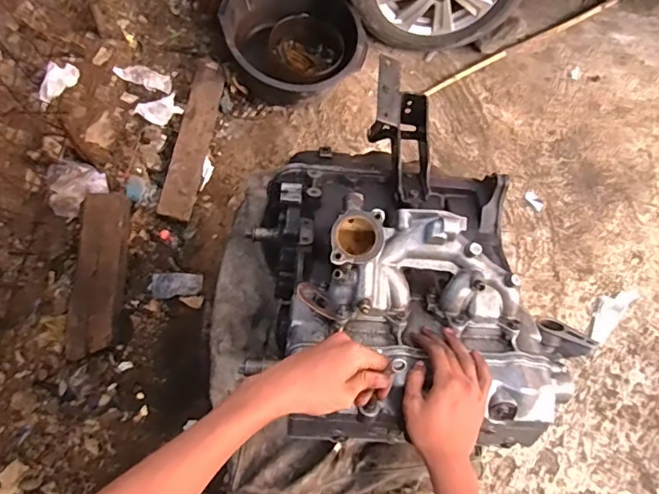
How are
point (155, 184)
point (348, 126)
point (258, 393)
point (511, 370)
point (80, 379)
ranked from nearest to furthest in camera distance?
point (258, 393), point (511, 370), point (80, 379), point (155, 184), point (348, 126)

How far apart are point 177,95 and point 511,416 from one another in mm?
1400

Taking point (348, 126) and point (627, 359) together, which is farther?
point (348, 126)

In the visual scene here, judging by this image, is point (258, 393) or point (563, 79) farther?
point (563, 79)

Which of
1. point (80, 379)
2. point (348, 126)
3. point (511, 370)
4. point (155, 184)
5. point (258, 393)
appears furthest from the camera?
point (348, 126)

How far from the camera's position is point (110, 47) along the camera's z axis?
5.140 ft

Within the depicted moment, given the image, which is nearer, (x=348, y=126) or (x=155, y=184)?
(x=155, y=184)

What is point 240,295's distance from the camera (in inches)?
34.90

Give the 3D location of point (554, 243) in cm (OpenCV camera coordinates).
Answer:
(68.8, -1.0, 155.8)

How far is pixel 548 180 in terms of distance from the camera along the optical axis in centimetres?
164.0

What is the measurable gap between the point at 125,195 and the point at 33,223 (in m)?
0.241

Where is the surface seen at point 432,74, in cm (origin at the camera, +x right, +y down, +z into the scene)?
(35.7, -59.6, 176.0)

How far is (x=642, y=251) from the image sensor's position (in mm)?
1550

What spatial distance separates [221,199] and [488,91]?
96.7 centimetres

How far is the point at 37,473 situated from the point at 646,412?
1570 mm

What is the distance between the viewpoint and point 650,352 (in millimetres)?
1441

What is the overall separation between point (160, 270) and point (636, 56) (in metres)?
1.749

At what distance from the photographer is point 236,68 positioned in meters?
1.620

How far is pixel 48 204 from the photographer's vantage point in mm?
1362

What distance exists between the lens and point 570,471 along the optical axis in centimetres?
132.6

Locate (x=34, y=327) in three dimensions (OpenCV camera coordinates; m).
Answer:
(-0.755, 0.205, 1.304)

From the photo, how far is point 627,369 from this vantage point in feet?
4.659

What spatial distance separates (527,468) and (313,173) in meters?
1.029
